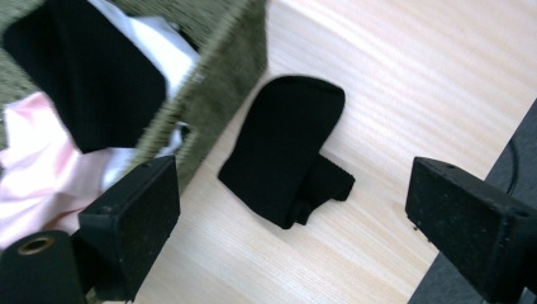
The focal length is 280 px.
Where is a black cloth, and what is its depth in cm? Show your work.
Pixel: (284, 180)
Endpoints: (267, 219), (331, 84)
Apparent size = √((331 - 267)² + (219 - 84)²) = 149 px
Real size ≈ 13.4 cm
Distance from the camera = focal length · real size / apparent size = 280 · 13.4 / 149 = 25.2 cm
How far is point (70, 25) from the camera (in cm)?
19.4
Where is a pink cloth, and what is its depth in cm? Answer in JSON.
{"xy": [52, 175], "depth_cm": 22.0}
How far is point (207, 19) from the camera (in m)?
0.254
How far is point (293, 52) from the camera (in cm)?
26.1
